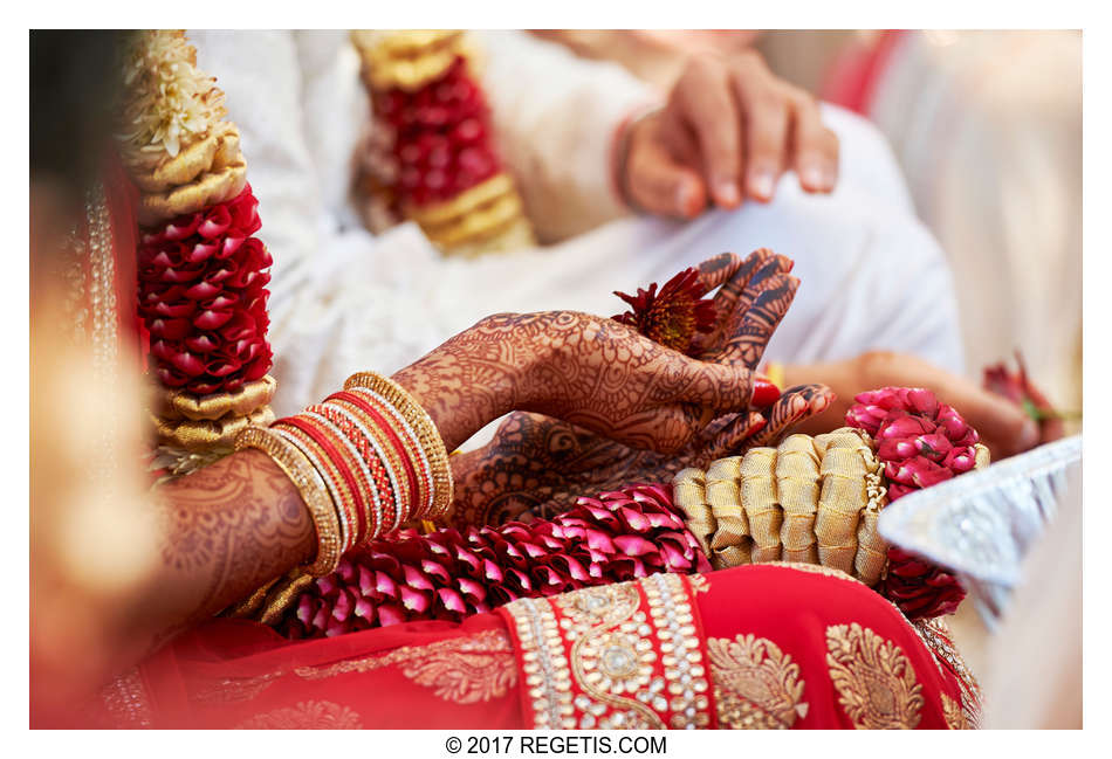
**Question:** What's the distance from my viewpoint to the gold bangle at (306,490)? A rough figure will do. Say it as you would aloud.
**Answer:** twenty-four inches

